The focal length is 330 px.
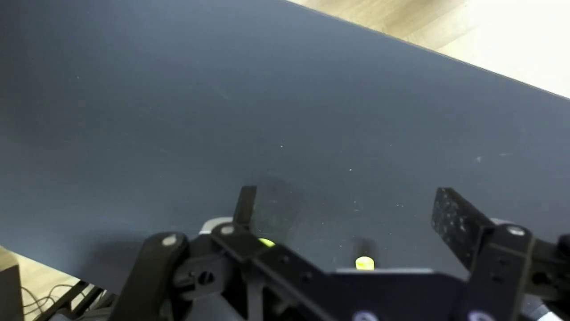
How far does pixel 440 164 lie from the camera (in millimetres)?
512

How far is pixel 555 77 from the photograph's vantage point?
1260mm

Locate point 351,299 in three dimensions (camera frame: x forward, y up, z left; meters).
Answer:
(0.074, -0.031, -0.015)

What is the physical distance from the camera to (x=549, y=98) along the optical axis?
1.490ft

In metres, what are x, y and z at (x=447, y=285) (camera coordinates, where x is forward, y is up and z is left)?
(0.091, -0.034, -0.045)

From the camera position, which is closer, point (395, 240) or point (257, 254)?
point (257, 254)

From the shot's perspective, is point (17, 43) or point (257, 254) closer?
point (257, 254)

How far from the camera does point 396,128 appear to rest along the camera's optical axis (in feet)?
1.650

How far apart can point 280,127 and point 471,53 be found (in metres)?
1.121

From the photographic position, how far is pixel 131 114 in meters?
0.578

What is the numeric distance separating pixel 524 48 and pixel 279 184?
1235 millimetres

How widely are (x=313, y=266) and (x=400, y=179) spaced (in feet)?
1.561

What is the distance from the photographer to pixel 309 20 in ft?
1.543

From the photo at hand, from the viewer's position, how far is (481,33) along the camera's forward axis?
1261mm

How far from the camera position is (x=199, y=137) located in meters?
0.569

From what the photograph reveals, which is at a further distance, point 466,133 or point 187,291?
point 466,133

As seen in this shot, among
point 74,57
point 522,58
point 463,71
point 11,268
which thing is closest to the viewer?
point 463,71

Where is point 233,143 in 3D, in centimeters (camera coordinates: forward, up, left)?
(56.1, 3.2, 9.1)

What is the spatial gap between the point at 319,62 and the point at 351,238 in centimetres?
31.1

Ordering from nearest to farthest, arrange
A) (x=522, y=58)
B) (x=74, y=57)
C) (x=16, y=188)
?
(x=74, y=57) < (x=16, y=188) < (x=522, y=58)

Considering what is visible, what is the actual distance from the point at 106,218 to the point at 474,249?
2.337ft

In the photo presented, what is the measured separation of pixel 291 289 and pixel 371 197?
49.3cm

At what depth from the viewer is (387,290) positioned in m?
0.088
